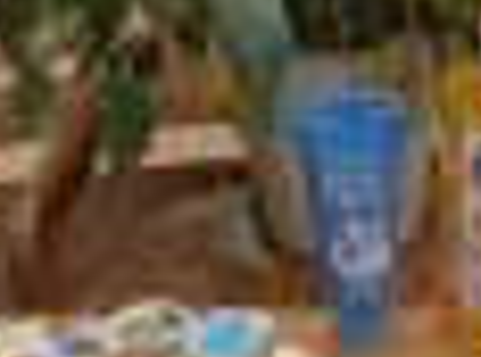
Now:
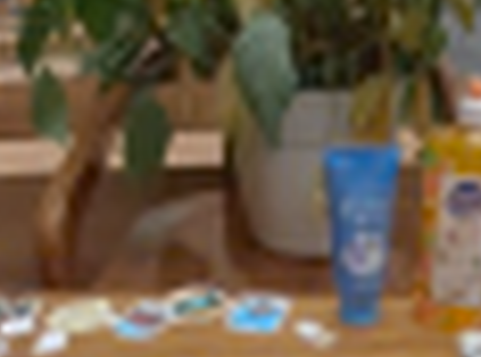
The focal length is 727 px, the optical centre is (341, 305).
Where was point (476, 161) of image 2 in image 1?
out of view
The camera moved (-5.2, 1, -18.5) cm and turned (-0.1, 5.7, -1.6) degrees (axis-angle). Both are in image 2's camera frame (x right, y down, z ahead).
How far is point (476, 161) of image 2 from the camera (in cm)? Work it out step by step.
In image 1: out of view, so can't triangulate
Depth ≈ 57.9 cm
